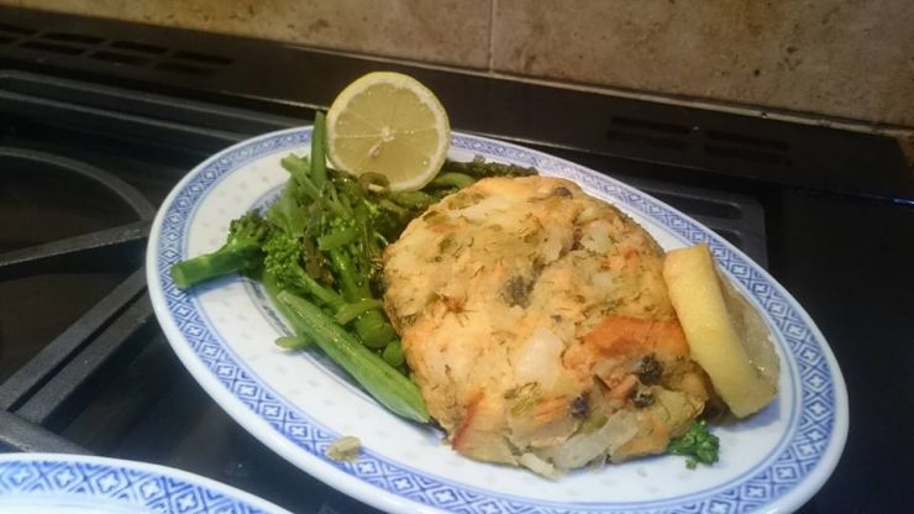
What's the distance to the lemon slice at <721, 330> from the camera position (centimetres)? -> 44 centimetres
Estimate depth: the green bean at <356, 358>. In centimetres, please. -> 47 centimetres
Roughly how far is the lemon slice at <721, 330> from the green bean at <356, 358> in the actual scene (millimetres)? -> 130 millimetres
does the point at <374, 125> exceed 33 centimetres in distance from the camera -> yes
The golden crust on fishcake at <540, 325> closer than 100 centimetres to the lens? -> yes
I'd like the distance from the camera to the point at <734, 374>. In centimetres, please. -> 44 centimetres
